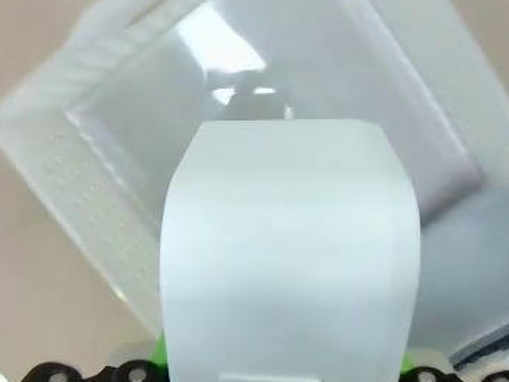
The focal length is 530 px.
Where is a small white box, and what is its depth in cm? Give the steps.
Pixel: (291, 259)
Endpoints: (162, 305), (415, 305)
Apparent size = 415 - 162 = 253 px
True size: about 4.3 cm
Depth = focal length * true size / apparent size = 530 * 4.3 / 253 = 9.0 cm
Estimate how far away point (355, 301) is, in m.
0.083
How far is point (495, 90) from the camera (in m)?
0.235
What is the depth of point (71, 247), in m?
0.323
